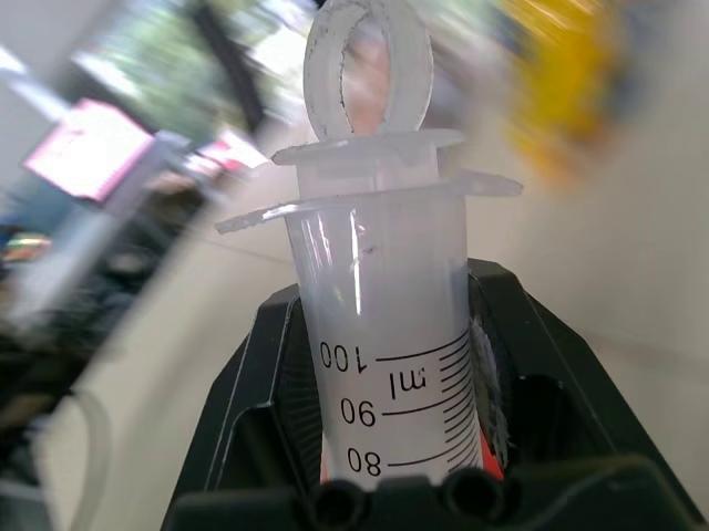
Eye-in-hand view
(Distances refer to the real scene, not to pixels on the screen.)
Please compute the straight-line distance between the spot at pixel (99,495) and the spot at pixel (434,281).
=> Best guess: 48.5 cm.
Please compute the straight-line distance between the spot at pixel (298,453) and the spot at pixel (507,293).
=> Best guess: 4.4 cm.
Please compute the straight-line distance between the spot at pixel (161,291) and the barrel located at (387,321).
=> Best guess: 66.9 cm.
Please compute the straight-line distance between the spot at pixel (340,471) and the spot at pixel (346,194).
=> Best guess: 5.6 cm.
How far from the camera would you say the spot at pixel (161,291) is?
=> About 67.5 cm.
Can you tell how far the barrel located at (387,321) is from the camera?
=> Maybe 7.6 cm.
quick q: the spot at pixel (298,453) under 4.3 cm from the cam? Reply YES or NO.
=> NO
